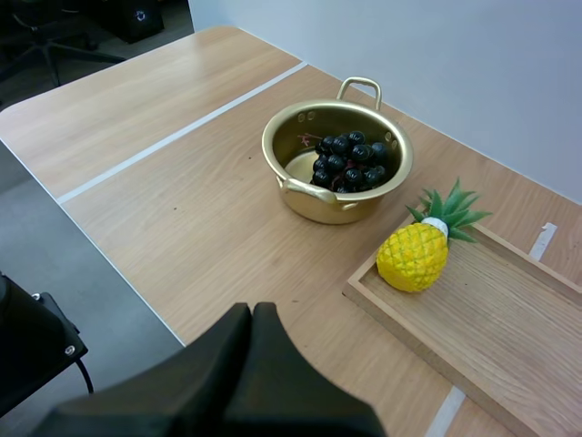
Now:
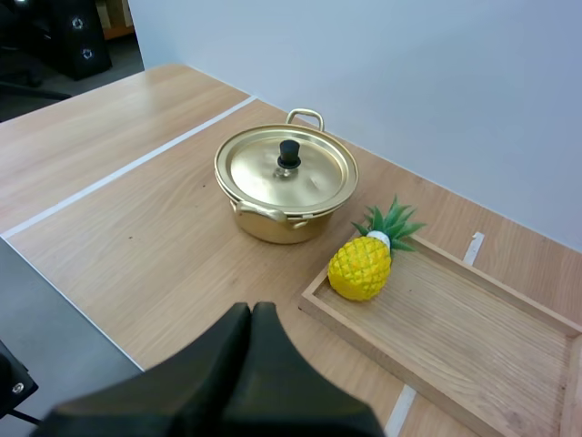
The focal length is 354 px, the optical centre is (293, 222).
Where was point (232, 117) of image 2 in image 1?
[282, 85]
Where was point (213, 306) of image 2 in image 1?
[254, 285]
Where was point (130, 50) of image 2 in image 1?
[181, 11]
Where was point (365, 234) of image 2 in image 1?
[420, 220]
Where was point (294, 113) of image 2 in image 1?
[349, 82]
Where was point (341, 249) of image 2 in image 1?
[393, 236]
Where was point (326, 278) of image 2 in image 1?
[375, 264]
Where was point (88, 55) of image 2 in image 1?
[141, 18]
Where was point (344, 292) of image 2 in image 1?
[393, 282]
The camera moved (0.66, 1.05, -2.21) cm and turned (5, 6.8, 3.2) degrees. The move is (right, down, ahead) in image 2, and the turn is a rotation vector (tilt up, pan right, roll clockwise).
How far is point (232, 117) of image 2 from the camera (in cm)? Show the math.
Same point in image 1: (282, 85)
Lens distortion: small
Corrected for the turn = (282, 85) rotated by (-5, -6.8, -3.2) degrees = (234, 120)
Parallax in y = 120 − 117 = 3 px, too small to triangulate
Depth ≈ 60.6 cm
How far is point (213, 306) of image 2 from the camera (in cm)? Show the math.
Same point in image 1: (254, 285)
Lens distortion: small
Corrected for the turn = (254, 285) rotated by (-5, -6.8, -3.2) degrees = (214, 322)
Parallax in y = 322 − 306 = 16 px
Pixels from centre = 322 − 222 = 100 px
Depth = (focal length × move down − pixels from centre × move ahead) / parallax = (354 × 1.05 − 100 × (-2.21)) / 16 = (371.7 − (-221)) / 16 = 592.7 / 16 = 37.0 cm
